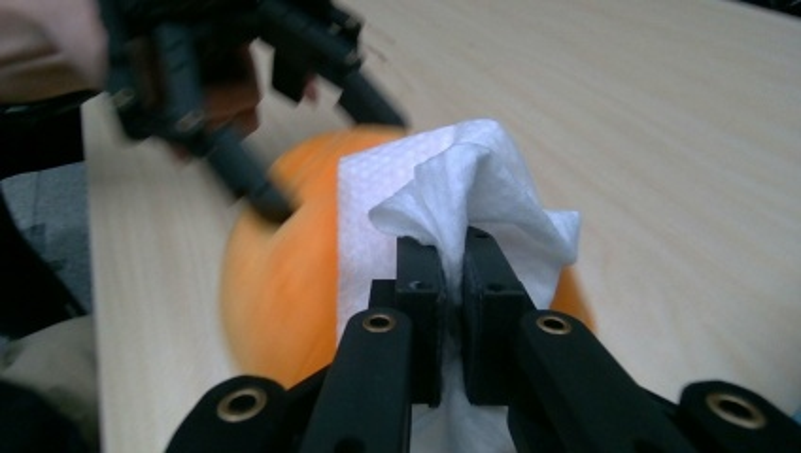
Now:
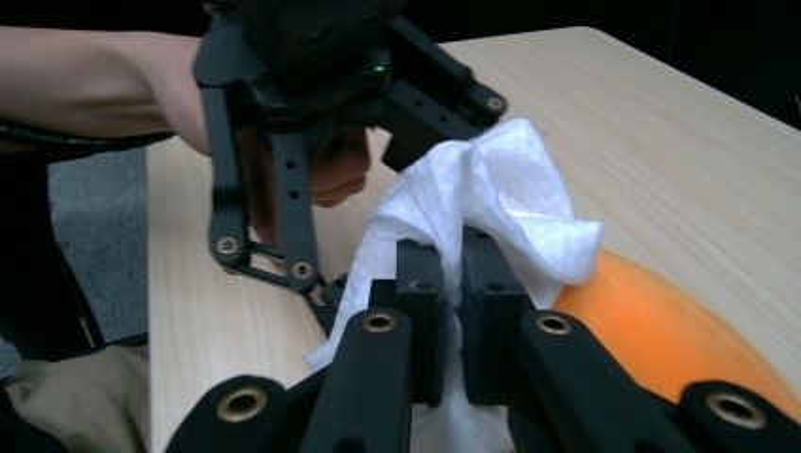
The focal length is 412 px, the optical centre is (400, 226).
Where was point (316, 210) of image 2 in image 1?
[249, 153]
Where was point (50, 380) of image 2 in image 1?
[27, 349]
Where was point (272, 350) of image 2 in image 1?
[207, 274]
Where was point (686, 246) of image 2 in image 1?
[610, 129]
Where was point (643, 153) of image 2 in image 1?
[572, 54]
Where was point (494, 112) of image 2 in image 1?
moved
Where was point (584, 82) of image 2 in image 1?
out of view
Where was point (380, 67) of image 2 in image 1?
out of view
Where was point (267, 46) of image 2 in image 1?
out of view
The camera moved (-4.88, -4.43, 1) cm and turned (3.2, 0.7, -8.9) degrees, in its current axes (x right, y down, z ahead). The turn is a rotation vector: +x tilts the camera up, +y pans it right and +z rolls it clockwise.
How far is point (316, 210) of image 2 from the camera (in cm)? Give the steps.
Match in image 1: (249, 153)
Lens distortion: small
With the camera's turn undone = (249, 153) rotated by (-3.2, -0.7, 8.9) degrees = (256, 154)
Parallax in x = 256 - 316 = -60 px
Pixels from centre = 256 - 400 = -144 px
Depth = (focal length * move right - pixels from centre * move ahead) / parallax = (412 * (-4.88) - (-144) * 1) / (-60) = (-2010.56 - (-144)) / (-60) = -1866.56 / (-60) = 31.1 cm
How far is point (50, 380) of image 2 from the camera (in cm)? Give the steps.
Match in image 1: (27, 349)
Lens distortion: small
With the camera's turn undone = (27, 349) rotated by (-3.2, -0.7, 8.9) degrees = (-5, 314)
Parallax in y = 314 - 380 = -66 px
Pixels from centre = 314 - 226 = 88 px
Depth = (focal length * move down - pixels from centre * move ahead) / parallax = (412 * (-4.43) - 88 * 1) / (-66) = (-1825.16 - 88) / (-66) = -1913.16 / (-66) = 29.0 cm
